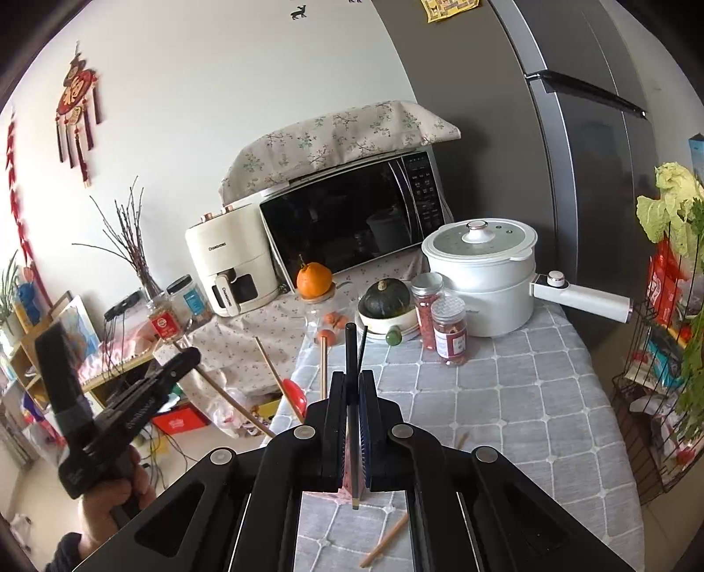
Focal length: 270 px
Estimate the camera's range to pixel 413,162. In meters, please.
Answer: About 0.597 m.
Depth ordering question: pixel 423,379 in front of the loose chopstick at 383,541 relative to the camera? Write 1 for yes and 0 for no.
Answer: 0
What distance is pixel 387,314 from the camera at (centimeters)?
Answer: About 55.3 cm.
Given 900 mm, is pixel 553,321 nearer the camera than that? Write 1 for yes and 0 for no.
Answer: 1
